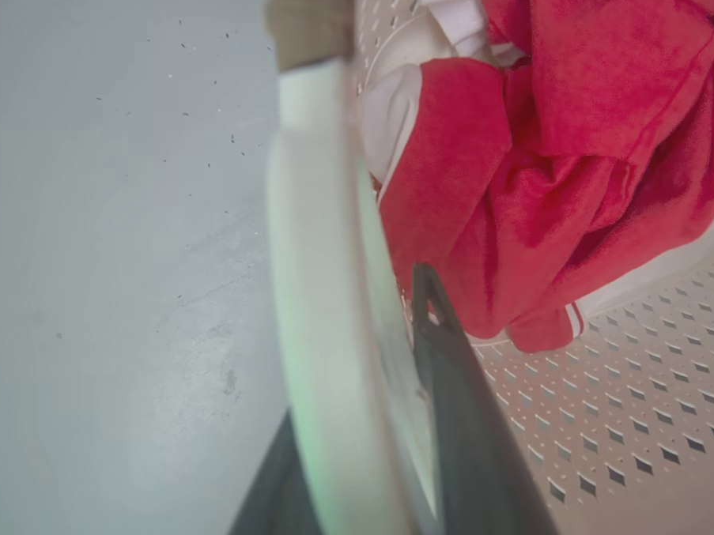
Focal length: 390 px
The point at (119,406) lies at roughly 28.5 cm from the camera.
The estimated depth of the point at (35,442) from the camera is 29.1 cm.
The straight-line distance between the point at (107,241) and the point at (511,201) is 25.0 cm.
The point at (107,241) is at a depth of 26.6 cm.
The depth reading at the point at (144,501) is 29.9 cm.
